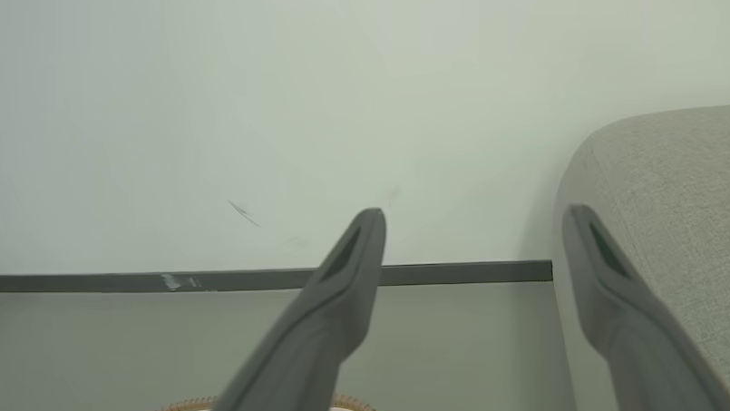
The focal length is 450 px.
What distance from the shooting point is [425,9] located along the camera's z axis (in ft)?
1.769

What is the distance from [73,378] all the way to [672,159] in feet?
3.044

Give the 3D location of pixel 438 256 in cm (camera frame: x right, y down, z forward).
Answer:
(12.9, 8.7, 75.9)

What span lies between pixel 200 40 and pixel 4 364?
677mm

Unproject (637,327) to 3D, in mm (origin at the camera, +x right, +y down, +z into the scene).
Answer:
(44, 20, 65)

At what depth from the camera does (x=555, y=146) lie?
0.593 meters

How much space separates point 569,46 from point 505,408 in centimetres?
47.8

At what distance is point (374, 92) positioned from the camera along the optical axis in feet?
2.025

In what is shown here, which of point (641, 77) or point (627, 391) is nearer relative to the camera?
point (627, 391)

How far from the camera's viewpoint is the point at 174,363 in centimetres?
78.8

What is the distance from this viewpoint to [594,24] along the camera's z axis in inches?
19.42

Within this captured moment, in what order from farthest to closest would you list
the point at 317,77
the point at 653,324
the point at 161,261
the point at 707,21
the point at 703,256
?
1. the point at 161,261
2. the point at 317,77
3. the point at 707,21
4. the point at 703,256
5. the point at 653,324

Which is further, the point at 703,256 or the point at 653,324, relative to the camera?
the point at 703,256

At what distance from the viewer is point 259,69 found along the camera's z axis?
640 mm

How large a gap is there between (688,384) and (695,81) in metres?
0.602

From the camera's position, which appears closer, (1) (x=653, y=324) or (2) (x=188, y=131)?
(1) (x=653, y=324)

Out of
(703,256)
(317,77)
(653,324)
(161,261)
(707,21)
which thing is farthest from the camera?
(161,261)

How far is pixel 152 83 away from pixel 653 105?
0.693 meters

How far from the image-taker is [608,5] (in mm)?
478

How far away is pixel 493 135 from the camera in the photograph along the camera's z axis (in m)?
0.608

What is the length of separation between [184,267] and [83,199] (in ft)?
0.653

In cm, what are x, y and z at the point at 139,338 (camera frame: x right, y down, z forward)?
(-38.5, 23.2, 85.5)

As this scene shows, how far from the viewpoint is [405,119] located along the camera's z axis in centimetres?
62.8
